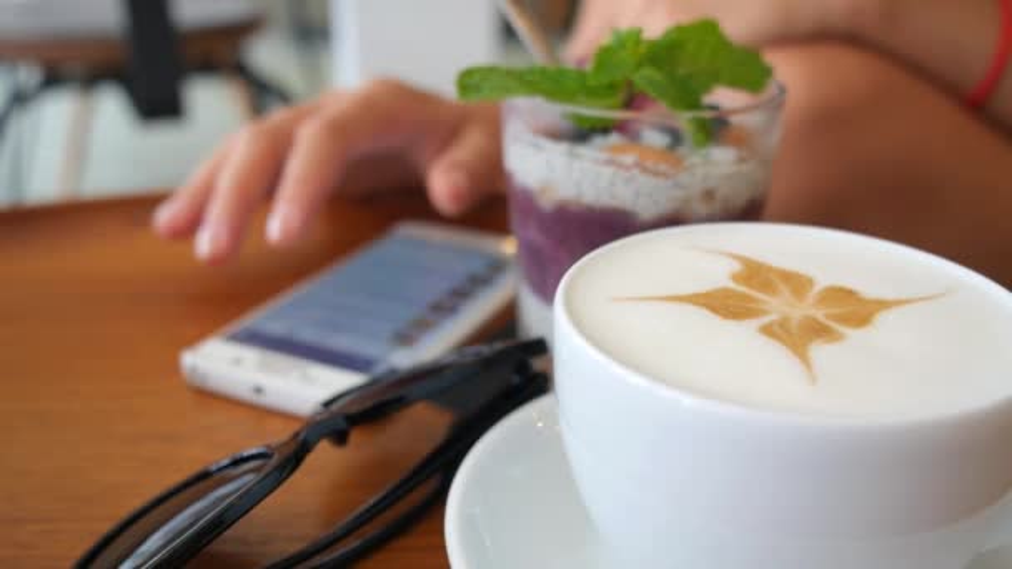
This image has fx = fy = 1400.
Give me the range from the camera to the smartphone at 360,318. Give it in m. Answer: 0.447 meters.
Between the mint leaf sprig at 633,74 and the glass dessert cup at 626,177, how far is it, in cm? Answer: 2.9 centimeters.
